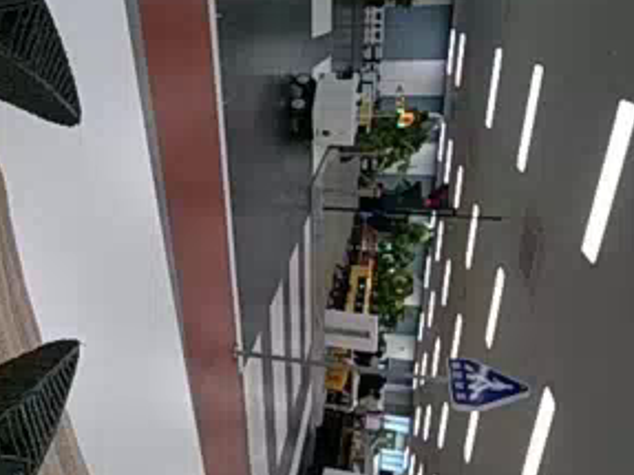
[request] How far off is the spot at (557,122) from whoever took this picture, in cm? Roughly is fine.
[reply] Roughly 518 centimeters from the viewpoint.
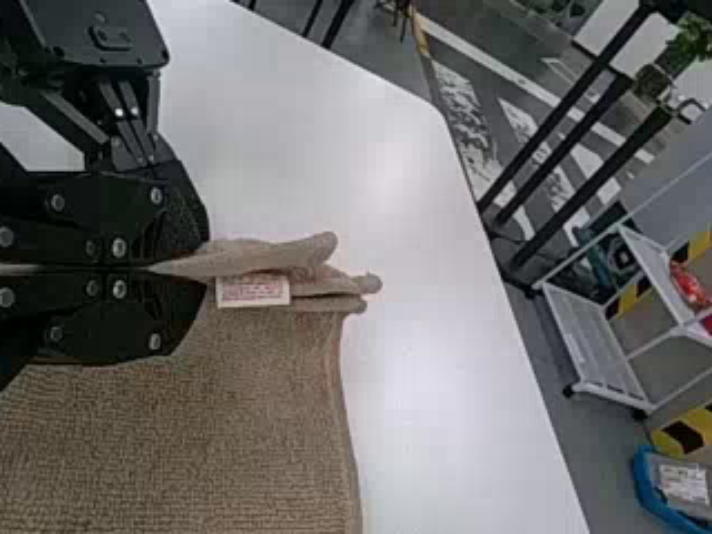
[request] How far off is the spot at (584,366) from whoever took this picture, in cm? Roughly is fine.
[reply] Roughly 185 centimeters from the viewpoint.
